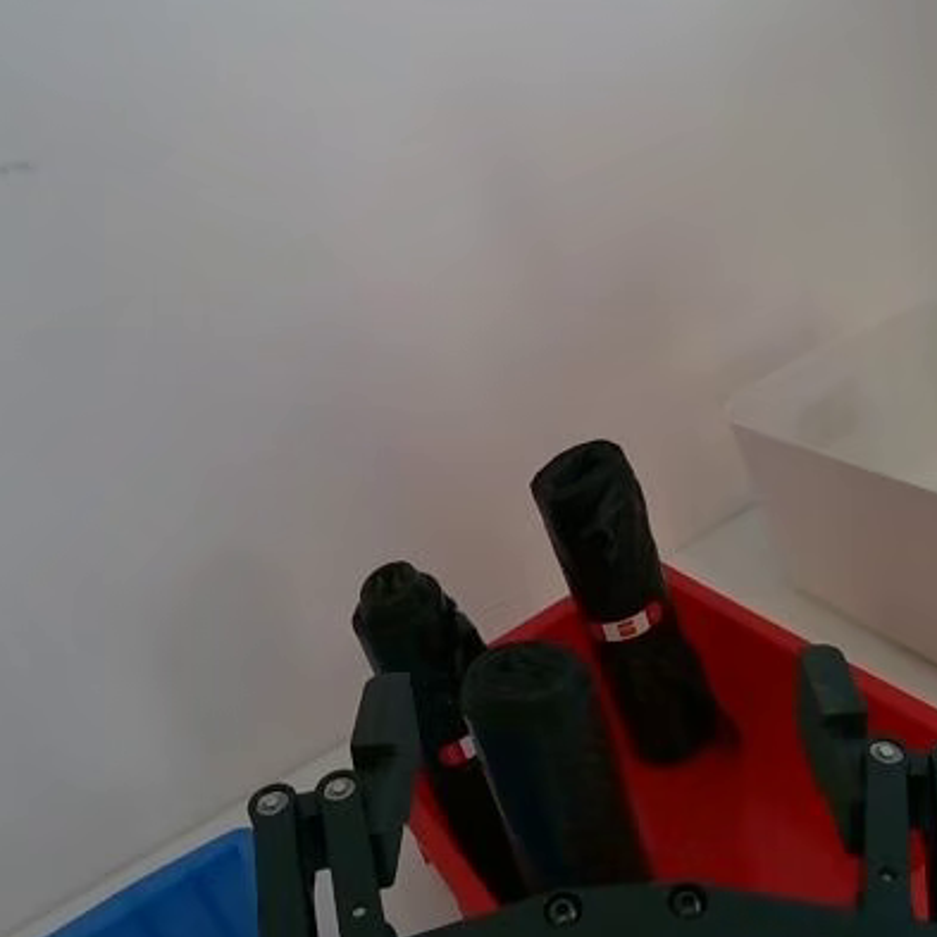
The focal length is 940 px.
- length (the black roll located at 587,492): 15.8 cm
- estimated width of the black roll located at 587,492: 3.8 cm
